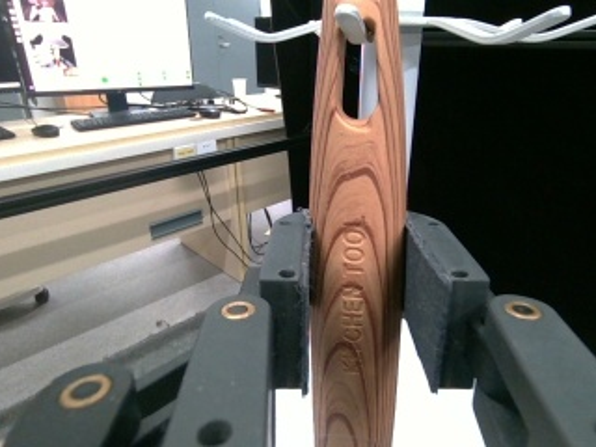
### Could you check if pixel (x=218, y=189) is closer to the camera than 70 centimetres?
No.

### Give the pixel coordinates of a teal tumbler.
Not in view.

